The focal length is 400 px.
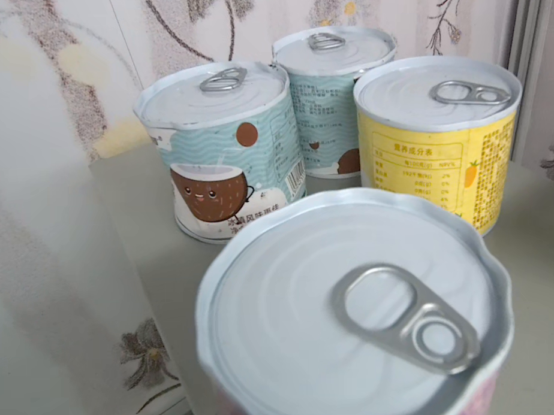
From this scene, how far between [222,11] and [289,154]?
10.44 inches

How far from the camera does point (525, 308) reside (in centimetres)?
14.7

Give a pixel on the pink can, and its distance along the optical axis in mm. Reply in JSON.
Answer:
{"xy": [354, 326], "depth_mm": 86}

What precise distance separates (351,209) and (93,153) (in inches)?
13.80

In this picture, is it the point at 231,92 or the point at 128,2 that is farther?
the point at 128,2

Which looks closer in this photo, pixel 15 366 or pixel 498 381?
pixel 498 381

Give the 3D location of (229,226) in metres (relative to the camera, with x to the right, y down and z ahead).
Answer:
(-0.021, 0.009, 0.207)

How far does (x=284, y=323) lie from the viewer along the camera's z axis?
9.1 centimetres

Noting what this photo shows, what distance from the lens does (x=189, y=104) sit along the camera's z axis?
0.655ft

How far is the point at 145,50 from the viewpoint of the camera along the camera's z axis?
0.399 meters

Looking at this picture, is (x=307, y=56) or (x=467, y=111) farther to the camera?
(x=307, y=56)

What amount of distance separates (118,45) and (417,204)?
351 mm

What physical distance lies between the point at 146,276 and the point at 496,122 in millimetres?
171

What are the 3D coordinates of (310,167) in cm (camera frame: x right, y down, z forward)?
(2.3, -2.2, 24.4)

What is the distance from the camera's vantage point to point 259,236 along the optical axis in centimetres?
11.6

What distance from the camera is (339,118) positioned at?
0.220m

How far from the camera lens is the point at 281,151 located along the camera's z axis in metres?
0.201

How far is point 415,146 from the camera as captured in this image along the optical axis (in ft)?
0.511
